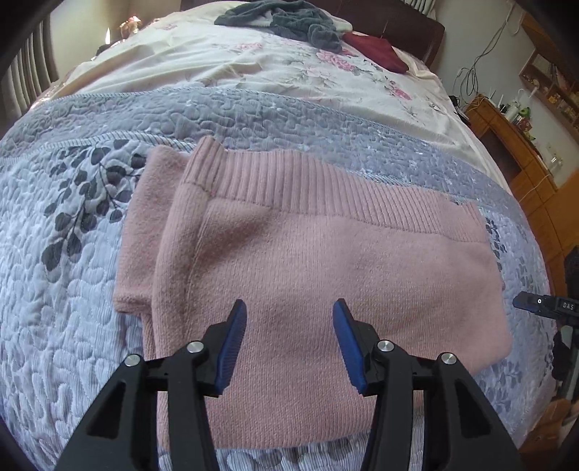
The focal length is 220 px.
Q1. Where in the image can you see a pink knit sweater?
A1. 307,276

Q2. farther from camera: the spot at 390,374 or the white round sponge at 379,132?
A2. Not found

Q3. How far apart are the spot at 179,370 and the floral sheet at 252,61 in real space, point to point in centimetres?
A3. 55.7cm

